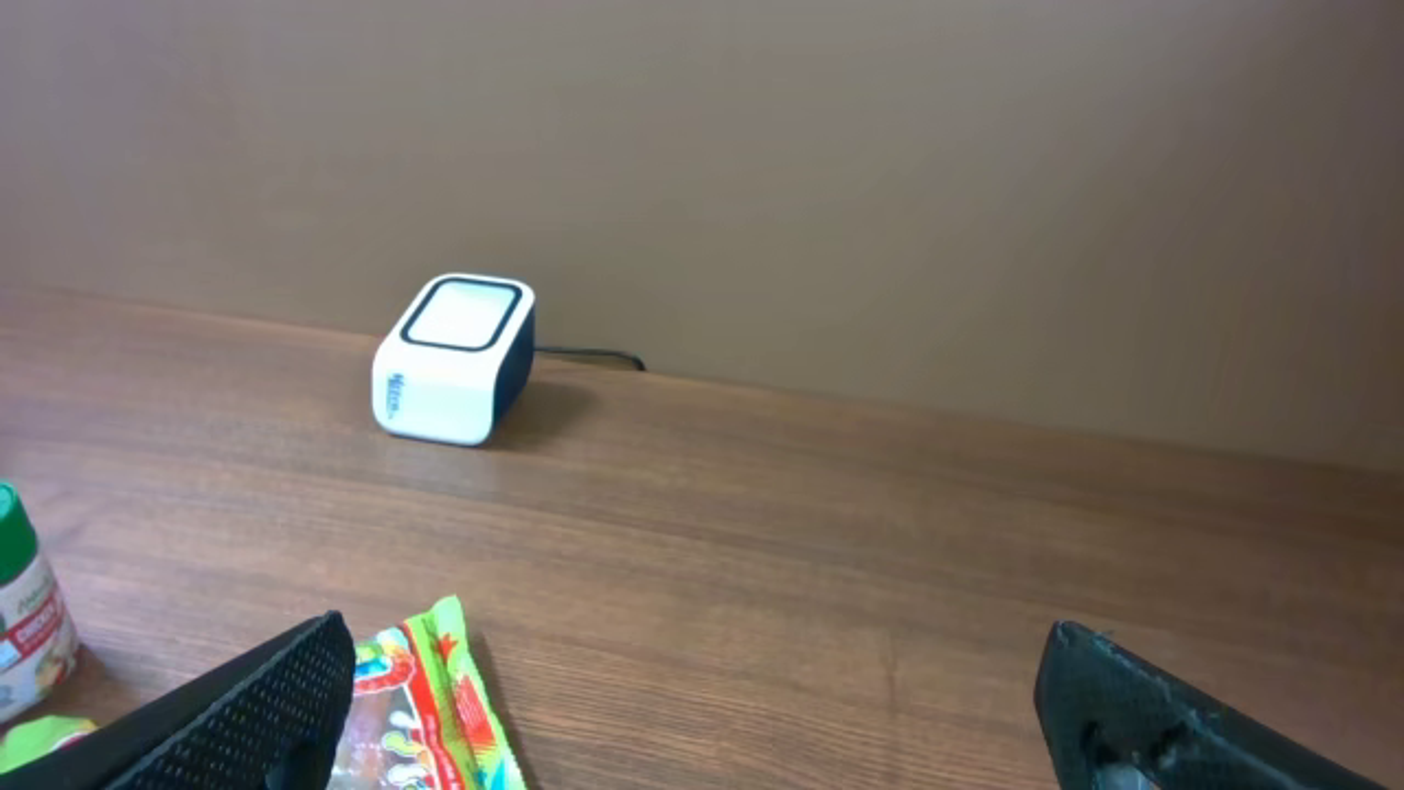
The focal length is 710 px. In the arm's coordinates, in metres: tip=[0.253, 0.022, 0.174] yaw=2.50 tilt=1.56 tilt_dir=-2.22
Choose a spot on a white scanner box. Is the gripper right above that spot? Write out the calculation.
White scanner box: at (450, 369)
Spot straight below the gripper: below the picture
Gap right in the picture ≈ -0.156 m
Gap up in the picture ≈ 0.374 m
Picture right, in the arm's axes = (cos(yaw), sin(yaw)) = (cos(2.50), sin(2.50)) = (-0.801, 0.598)
Picture up, in the arm's axes = (-sin(yaw), cos(yaw)) = (-0.598, -0.801)
Move = gap right × picture right + gap up × picture up = -0.156 × (-0.801, 0.598) + 0.374 × (-0.598, -0.801) = (-0.099, -0.393) m
New position = tip + move = (0.253, 0.022) + (-0.099, -0.393) = (0.154, -0.371) m
Distance to move = √((-0.099)² + (-0.393)²) = 0.405 m
Lined up (within 0.02 m)? 0.405 ≥ 0.02, so no
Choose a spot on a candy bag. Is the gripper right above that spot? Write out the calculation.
Candy bag: at (422, 736)
Spot straight below the gripper: below the picture
Gap right in the picture ≈ -0.085 m
Gap up in the picture ≈ 0.109 m
Picture right, in the arm's axes = (cos(yaw), sin(yaw)) = (cos(2.50), sin(2.50)) = (-0.801, 0.598)
Picture up, in the arm's axes = (-sin(yaw), cos(yaw)) = (-0.598, -0.801)
Move = gap right × picture right + gap up × picture up = -0.085 × (-0.801, 0.598) + 0.109 × (-0.598, -0.801) = (0.003, -0.138) m
New position = tip + move = (0.253, 0.022) + (0.003, -0.138) = (0.256, -0.116) m
Distance to move = √(0.003² + (-0.138)²) = 0.138 m
Lined up (within 0.02 m)? 0.138 ≥ 0.02, so no
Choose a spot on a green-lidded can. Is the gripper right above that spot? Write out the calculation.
Green-lidded can: at (51, 626)
Spot straight below the gripper: below the picture
Gap right in the picture ≈ -0.251 m
Gap up in the picture ≈ 0.149 m
Picture right, in the arm's axes = (cos(yaw), sin(yaw)) = (cos(2.50), sin(2.50)) = (-0.801, 0.598)
Picture up, in the arm's axes = (-sin(yaw), cos(yaw)) = (-0.598, -0.801)
Move = gap right × picture right + gap up × picture up = -0.251 × (-0.801, 0.598) + 0.149 × (-0.598, -0.801) = (0.112, -0.269) m
New position = tip + move = (0.253, 0.022) + (0.112, -0.269) = (0.365, -0.247) m
Distance to move = √(0.112² + (-0.269)²) = 0.291 m
Lined up (within 0.02 m)? 0.291 ≥ 0.02, so no
